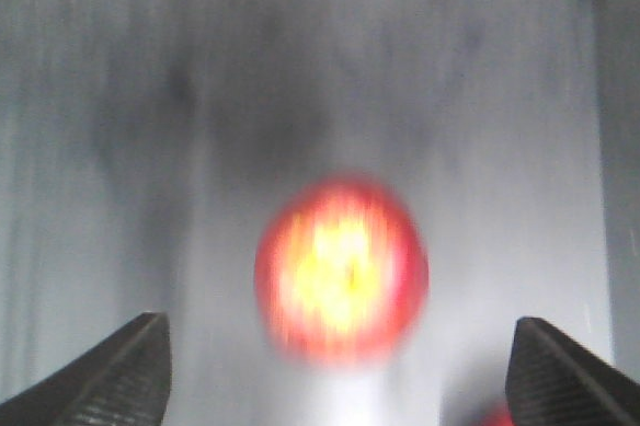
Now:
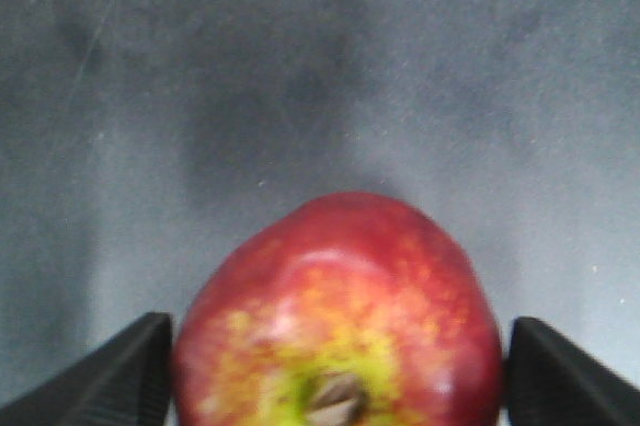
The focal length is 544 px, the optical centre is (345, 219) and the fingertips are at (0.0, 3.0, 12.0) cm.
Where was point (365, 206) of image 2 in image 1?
[350, 182]
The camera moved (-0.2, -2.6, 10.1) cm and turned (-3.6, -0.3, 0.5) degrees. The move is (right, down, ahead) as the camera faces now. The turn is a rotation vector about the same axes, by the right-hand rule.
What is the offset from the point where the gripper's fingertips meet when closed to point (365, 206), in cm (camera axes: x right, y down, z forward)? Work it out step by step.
In image 1: (350, 182)
Lens distortion: small
Corrected for the turn = (350, 182) rotated by (3.6, 0.3, -0.5) degrees = (352, 147)
Shift in y = 147 - 206 = -59 px
Pixels from centre = 147 - 219 = -72 px
Depth = (focal length × move down - pixels from centre × move ahead) / shift = (544 × (-2.6) - (-72) × 10.1) / (-59) = (-1414.4 - (-727.2)) / (-59) = -687.2 / (-59) = 11.6 cm
Right of the camera = (x - centre x) × depth / focal length = (365 - 345) × 11.6 / 544 = 0.4 cm
Down from the camera = (y - centre y) × depth / focal length = (206 - 219) × 11.6 / 544 = -0.3 cm
Offset = (right, down, depth) - fingertips = (0.4, -0.3, 11.6) - (0.0, 3.0, 12.0) = (0.4, -3.3, -0.4) cm
Is that point where the fingertips would close? no
